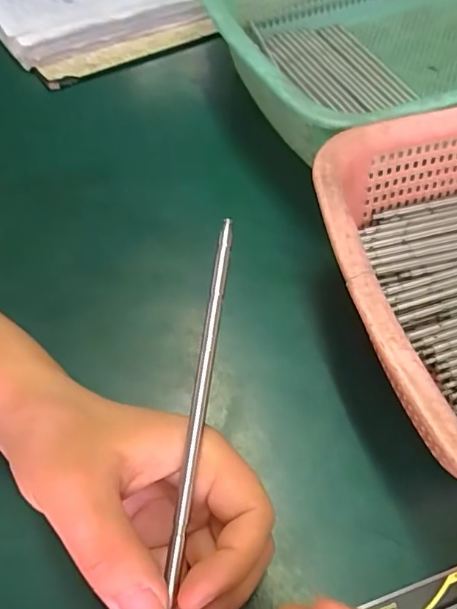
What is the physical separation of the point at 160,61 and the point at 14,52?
105 mm

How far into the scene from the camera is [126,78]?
1.438ft

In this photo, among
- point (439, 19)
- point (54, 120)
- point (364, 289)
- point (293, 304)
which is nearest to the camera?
point (364, 289)

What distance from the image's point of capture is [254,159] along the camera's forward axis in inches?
15.01

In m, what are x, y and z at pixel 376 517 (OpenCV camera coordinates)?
(0.077, 0.110, 0.239)

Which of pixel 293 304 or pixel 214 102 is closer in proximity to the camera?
pixel 293 304

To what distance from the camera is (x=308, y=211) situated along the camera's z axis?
34.0 cm

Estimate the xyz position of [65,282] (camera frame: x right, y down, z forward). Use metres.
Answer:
(-0.094, -0.010, 0.329)

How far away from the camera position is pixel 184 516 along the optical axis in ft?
0.584

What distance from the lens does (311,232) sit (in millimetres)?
331

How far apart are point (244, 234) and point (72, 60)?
0.205m

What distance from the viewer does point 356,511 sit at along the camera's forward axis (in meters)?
0.242

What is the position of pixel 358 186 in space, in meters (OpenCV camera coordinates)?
(0.080, -0.068, 0.301)

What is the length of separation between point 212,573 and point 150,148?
0.308 m

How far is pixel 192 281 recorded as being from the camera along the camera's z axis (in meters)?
0.333

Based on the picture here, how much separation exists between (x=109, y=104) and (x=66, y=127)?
4.0cm

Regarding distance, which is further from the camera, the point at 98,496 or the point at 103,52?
the point at 103,52

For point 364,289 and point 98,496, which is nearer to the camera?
point 98,496

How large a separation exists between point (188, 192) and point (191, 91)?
10.7 cm

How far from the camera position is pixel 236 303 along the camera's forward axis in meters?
0.322

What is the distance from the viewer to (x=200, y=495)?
0.187m

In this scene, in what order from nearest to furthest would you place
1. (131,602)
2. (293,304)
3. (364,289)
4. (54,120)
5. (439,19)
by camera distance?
(131,602), (364,289), (293,304), (54,120), (439,19)

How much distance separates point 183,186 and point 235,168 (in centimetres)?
4.0
